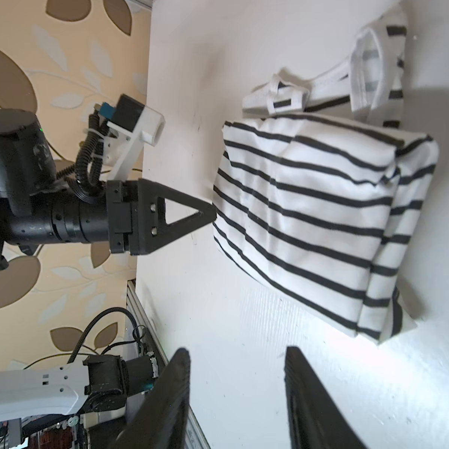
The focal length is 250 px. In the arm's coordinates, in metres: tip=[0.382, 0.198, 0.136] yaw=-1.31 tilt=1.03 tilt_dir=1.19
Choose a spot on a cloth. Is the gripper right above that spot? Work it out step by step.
Cloth: at (321, 186)
Where the gripper would land: (354, 315)
Gap right in the image ≈ -0.019 m
Gap up in the image ≈ 0.075 m
Image right, in the arm's axes = (cos(yaw), sin(yaw)) = (cos(-1.31), sin(-1.31)) = (0.258, -0.966)
Image up, in the arm's axes = (-sin(yaw), cos(yaw)) = (0.966, 0.258)
Move = gap right * image right + gap up * image up = -0.019 * (0.258, -0.966) + 0.075 * (0.966, 0.258) = (0.068, 0.038) m
Goal = tip + move = (0.382, 0.198) + (0.068, 0.038) = (0.450, 0.236) m
Distance to move = sqrt(0.068^2 + 0.038^2) = 0.078 m
Lined up (within 0.02 m)? 0.078 >= 0.02, so no
